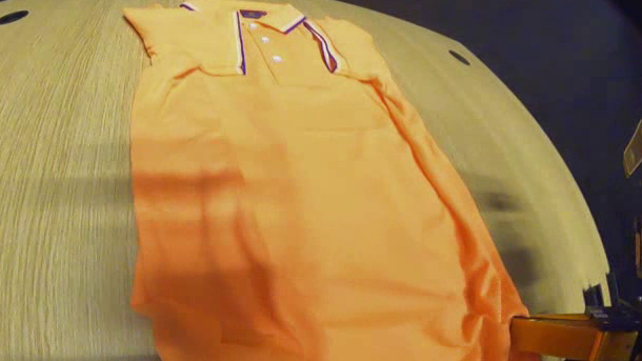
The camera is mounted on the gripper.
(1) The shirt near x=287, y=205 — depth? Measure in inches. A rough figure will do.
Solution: The shirt near x=287, y=205 sits about 9 inches away.
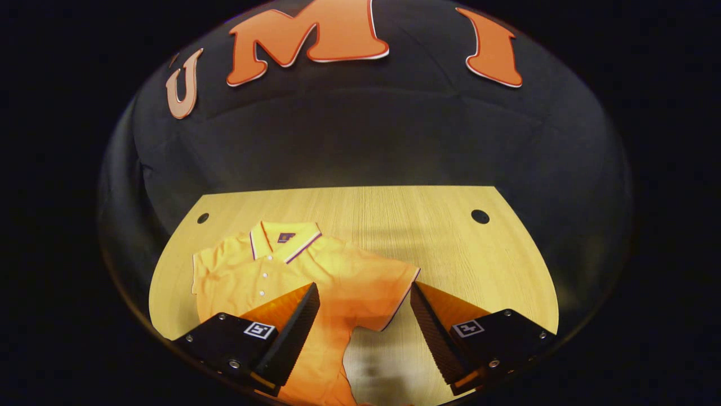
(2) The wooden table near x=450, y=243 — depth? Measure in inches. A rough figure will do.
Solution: The wooden table near x=450, y=243 sits about 13 inches away.
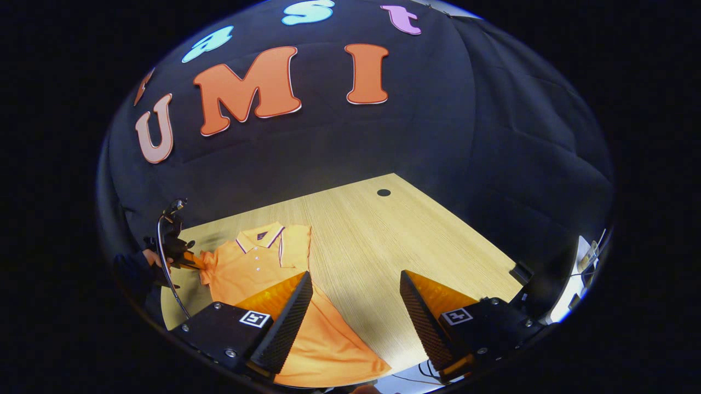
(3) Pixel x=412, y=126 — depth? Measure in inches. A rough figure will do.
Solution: Pixel x=412, y=126 sits about 25 inches away.
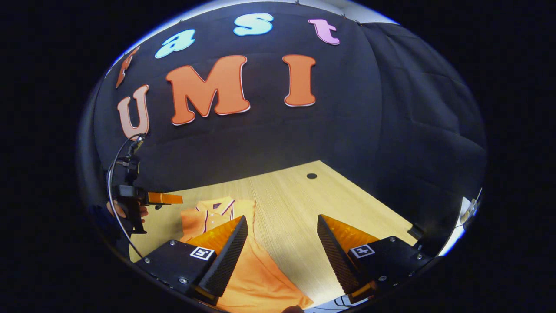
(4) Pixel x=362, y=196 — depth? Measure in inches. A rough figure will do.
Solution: Pixel x=362, y=196 sits about 18 inches away.
